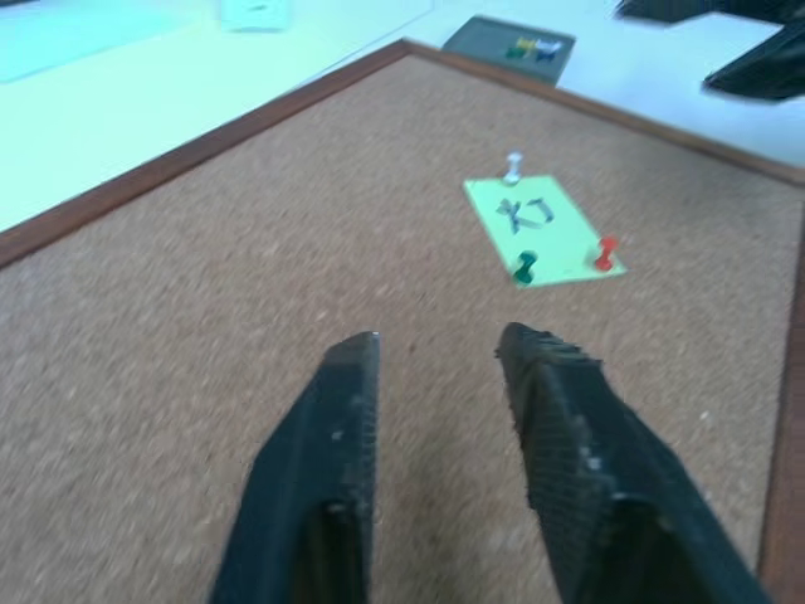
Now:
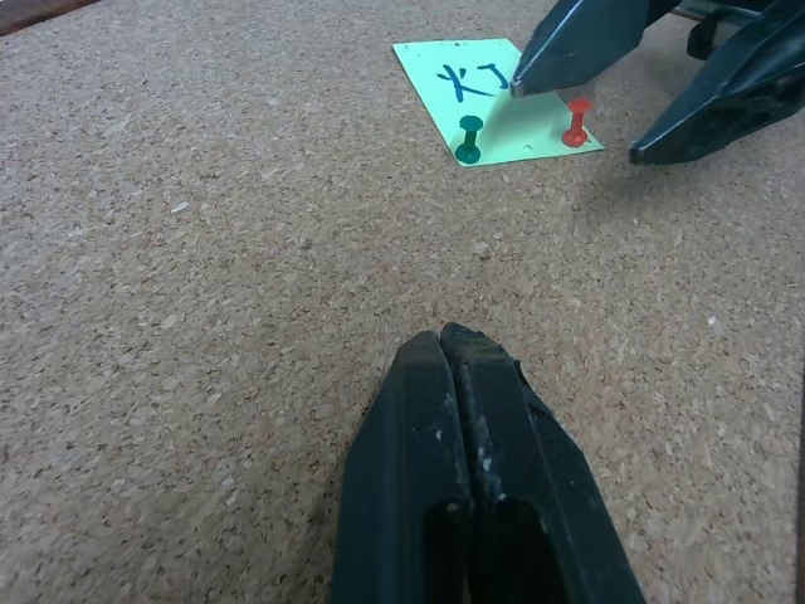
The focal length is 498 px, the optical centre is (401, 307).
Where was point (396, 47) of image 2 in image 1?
[466, 183]
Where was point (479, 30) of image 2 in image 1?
[528, 166]
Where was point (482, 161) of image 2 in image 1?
[534, 282]
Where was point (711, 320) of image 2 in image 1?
[704, 414]
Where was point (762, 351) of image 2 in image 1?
[741, 440]
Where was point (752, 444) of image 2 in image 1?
[729, 509]
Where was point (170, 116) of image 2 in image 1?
[305, 240]
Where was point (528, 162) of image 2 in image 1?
[568, 284]
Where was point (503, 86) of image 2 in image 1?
[549, 219]
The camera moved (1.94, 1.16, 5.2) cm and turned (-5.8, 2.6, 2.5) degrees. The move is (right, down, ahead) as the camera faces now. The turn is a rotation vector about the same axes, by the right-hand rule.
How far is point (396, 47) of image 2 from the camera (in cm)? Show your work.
Match in image 1: (466, 183)
Lens distortion: small
Without the rotation = (466, 183) rotated by (5.8, -2.6, -2.5) degrees = (438, 126)
Shift in y = 126 - 47 = 79 px
Pixels from centre = 126 - 307 = -181 px
Depth = (focal length * move down - pixels from centre * move ahead) / shift = (498 * 1.16 - (-181) * 5.2) / 79 = (577.68 - (-941.2)) / 79 = 1518.88 / 79 = 19.2 cm
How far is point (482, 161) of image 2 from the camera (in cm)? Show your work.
Match in image 1: (534, 282)
Lens distortion: small
Without the rotation = (534, 282) rotated by (5.8, -2.6, -2.5) degrees = (509, 226)
Shift in y = 226 - 161 = 65 px
Pixels from centre = 226 - 307 = -81 px
Depth = (focal length * move down - pixels from centre * move ahead) / shift = (498 * 1.16 - (-81) * 5.2) / 65 = (577.68 - (-421.2)) / 65 = 998.88 / 65 = 15.4 cm
